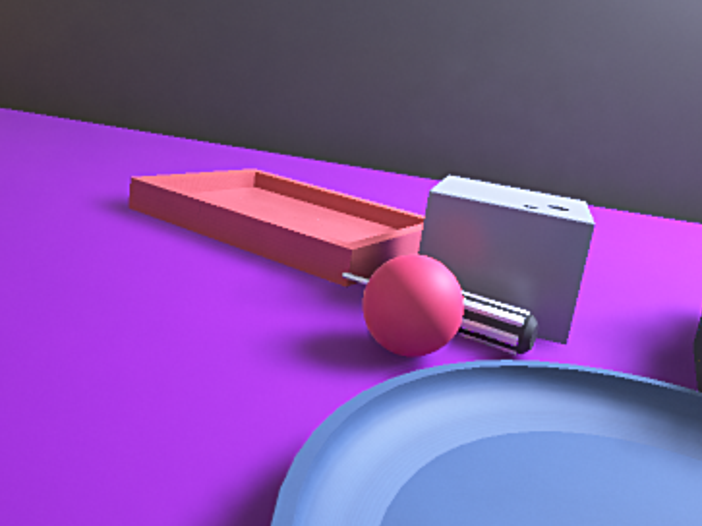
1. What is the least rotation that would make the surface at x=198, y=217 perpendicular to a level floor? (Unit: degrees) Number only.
0
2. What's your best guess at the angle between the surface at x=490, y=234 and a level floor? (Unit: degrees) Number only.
90
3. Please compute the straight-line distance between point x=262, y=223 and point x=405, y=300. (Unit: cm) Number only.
14.6
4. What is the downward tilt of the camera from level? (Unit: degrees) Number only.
17
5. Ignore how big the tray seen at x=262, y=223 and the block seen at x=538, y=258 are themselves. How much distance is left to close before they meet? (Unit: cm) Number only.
1.7
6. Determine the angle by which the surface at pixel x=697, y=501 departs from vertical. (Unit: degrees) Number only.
90
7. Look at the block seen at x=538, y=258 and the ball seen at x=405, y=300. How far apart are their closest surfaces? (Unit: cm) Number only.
3.4
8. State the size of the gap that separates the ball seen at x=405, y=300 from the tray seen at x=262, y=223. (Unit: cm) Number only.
5.6
